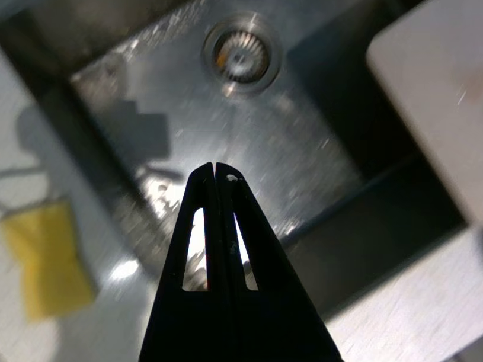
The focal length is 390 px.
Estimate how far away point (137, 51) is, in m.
0.584
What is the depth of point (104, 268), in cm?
34.9
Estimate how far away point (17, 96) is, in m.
0.364
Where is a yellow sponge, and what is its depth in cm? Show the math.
Position in the image: (37, 229)
Edges: (32, 208), (62, 314)
Span in the image = sqrt((62 - 32)^2 + (314 - 208)^2) = 110 px
Actual span ≈ 10.0 cm
Depth = focal length * actual span / span in the image = 390 * 10.0 / 110 = 35.5 cm
